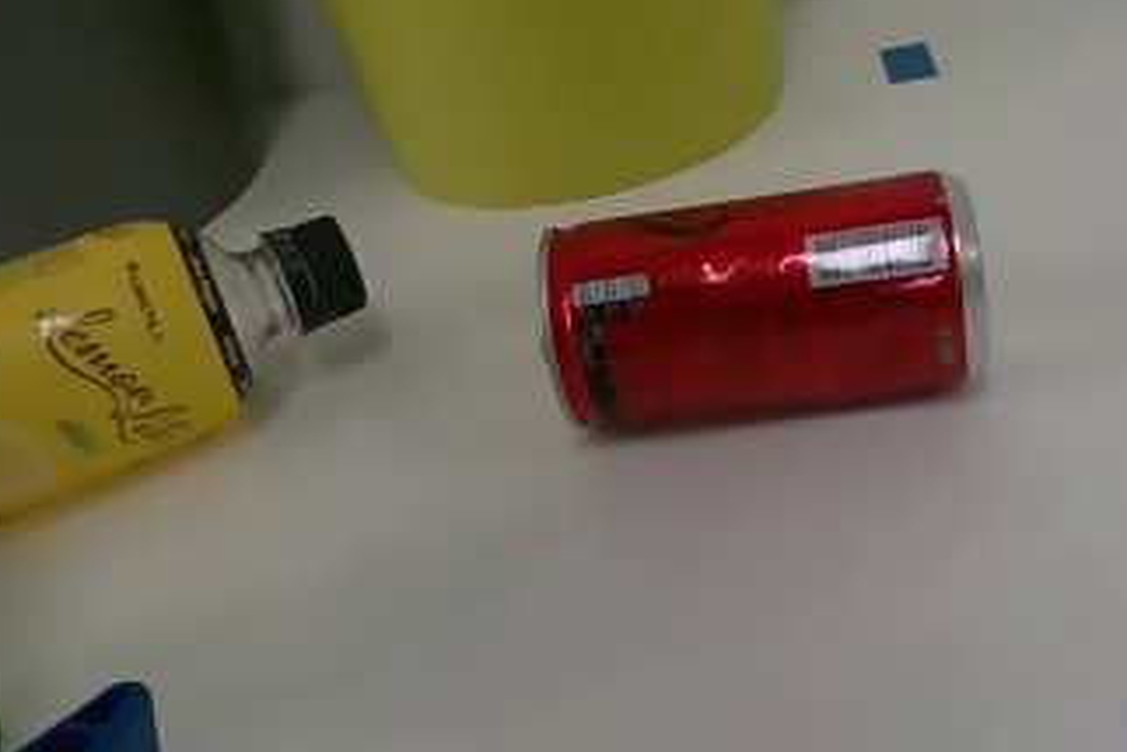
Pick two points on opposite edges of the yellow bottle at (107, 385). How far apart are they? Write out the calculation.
Actual size ≈ 6.1 cm
Edge pixels: (53, 251), (139, 462)
Size in the image = sqrt((139 - 53)^2 + (462 - 251)^2) = 228 px
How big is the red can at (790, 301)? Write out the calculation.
Actual size ≈ 10.4 cm
Edge pixels: (543, 335), (980, 276)
Size in the image = sqrt((980 - 543)^2 + (335 - 276)^2) = 441 px
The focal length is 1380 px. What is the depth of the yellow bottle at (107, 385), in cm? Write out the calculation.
Distance from the camera = focal length * actual size / size in the image = 1380 * 6.1 / 228 = 36.9 cm
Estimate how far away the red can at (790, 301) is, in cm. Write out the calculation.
Distance from the camera = focal length * actual size / size in the image = 1380 * 10.4 / 441 = 32.5 cm
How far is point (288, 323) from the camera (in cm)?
39.2
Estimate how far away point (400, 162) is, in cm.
51.9
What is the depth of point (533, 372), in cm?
39.2
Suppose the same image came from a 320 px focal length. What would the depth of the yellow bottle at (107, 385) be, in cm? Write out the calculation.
Distance from the camera = focal length * actual size / size in the image = 320 * 6.1 / 228 = 8.6 cm
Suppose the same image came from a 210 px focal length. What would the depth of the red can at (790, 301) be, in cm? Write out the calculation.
Distance from the camera = focal length * actual size / size in the image = 210 * 10.4 / 441 = 5.0 cm
